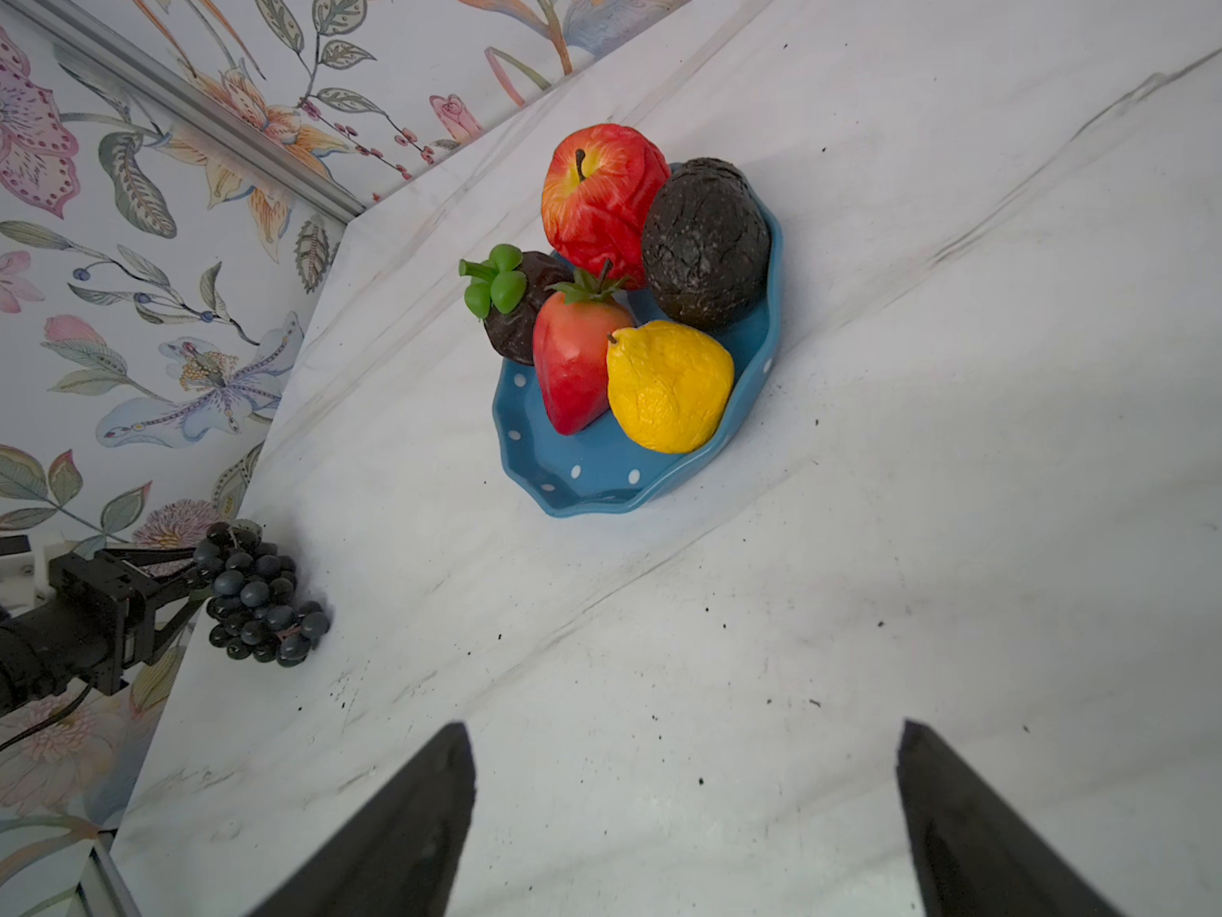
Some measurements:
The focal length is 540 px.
> Check this for me: is the lemon narrower than 3 centimeters? Answer yes or no.
No.
> Would the avocado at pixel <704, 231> be too wide for fingers opened to 3 centimeters? Answer yes or no.
Yes.
> Starting at the blue dotted fruit bowl at pixel <592, 470> in the picture, would you move down or up to reach the avocado?
Up.
